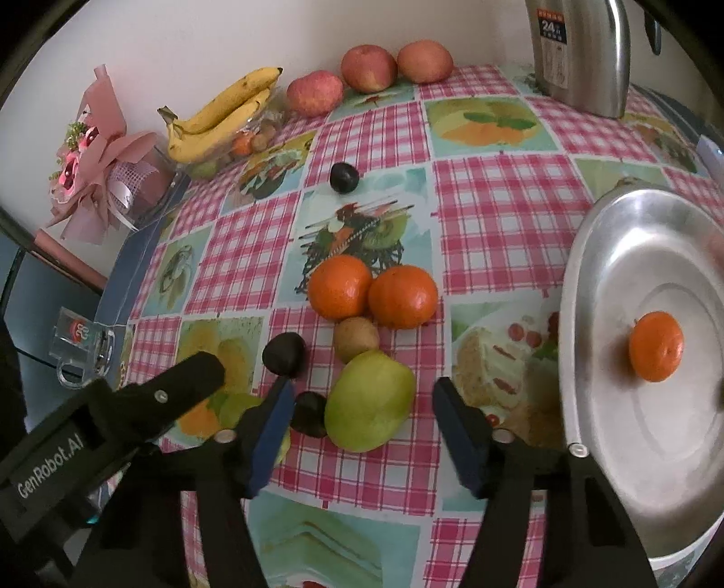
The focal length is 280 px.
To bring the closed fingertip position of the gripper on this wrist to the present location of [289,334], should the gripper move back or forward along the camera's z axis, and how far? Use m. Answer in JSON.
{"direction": "forward", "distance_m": 0.037}

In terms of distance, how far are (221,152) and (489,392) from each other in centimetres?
42.9

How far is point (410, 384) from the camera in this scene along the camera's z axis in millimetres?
122

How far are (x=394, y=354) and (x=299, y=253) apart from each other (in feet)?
0.372

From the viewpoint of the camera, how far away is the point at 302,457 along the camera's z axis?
5.82 inches

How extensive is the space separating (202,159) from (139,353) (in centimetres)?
28.6

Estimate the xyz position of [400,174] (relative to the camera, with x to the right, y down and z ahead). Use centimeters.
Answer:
(3.2, -11.3, 20.8)

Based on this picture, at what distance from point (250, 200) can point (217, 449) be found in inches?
10.92

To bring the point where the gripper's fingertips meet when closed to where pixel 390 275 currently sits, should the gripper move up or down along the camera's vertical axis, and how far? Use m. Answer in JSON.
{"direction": "up", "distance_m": 0.055}

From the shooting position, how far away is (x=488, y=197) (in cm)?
16.9

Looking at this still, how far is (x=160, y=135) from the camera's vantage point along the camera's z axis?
37.0 centimetres

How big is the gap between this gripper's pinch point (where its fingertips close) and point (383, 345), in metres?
0.037

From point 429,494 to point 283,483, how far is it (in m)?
0.089

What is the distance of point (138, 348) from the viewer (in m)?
0.267

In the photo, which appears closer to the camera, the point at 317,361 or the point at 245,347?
the point at 317,361

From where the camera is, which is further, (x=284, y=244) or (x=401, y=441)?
(x=284, y=244)

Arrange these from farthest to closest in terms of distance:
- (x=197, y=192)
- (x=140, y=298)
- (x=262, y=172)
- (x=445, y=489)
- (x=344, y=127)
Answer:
1. (x=197, y=192)
2. (x=140, y=298)
3. (x=262, y=172)
4. (x=344, y=127)
5. (x=445, y=489)

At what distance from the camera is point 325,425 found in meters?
0.127

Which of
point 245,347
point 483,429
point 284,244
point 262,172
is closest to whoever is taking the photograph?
point 483,429

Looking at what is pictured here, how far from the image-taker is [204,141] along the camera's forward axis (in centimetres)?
29.4

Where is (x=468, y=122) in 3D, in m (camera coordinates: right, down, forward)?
(0.102, -0.179, 0.205)

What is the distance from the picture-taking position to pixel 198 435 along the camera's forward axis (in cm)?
18.3

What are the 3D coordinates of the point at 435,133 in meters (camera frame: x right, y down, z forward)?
(0.069, -0.164, 0.212)

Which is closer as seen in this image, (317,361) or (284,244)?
(317,361)

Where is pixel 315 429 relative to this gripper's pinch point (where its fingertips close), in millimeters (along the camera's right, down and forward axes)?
(-26, 27, 9)

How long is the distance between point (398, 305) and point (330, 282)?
0.133ft

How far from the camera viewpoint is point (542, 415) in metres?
0.112
